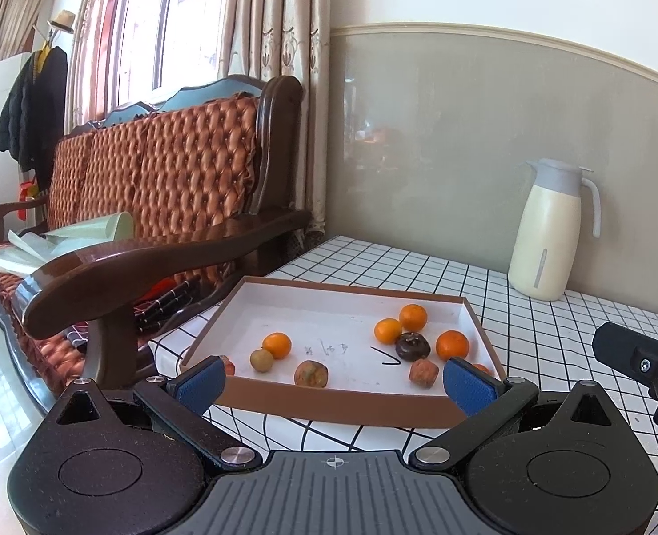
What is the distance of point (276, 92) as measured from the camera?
2.204ft

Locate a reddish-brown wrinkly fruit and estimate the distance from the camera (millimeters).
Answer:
(423,372), 335 millimeters

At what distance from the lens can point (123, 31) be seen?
1.276 m

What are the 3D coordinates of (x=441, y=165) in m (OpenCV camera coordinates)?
(0.257, -0.236, 0.709)

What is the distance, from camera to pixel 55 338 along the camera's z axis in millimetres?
496

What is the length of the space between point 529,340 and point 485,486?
48.4 centimetres

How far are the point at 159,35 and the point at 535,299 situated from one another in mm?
1717

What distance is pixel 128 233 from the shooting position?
0.877 m

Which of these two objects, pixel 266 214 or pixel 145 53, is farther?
pixel 145 53

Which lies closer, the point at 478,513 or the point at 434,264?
the point at 478,513

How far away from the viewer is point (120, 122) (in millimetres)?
1019

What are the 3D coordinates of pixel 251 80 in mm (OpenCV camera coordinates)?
(-203, -487, 752)

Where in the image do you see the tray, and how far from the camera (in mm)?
[335, 406], 286 mm

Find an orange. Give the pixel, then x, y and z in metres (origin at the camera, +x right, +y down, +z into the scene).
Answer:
(276, 344), at (-0.060, 0.089, 0.372)

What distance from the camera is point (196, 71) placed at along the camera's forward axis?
1114 millimetres

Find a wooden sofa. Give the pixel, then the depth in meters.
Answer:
[166, 185], 0.831 meters

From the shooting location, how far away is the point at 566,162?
1.842ft

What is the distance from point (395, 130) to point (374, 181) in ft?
0.456

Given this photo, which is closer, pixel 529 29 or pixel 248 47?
pixel 529 29

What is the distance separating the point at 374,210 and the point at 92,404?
0.795 meters

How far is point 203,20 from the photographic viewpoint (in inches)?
41.17
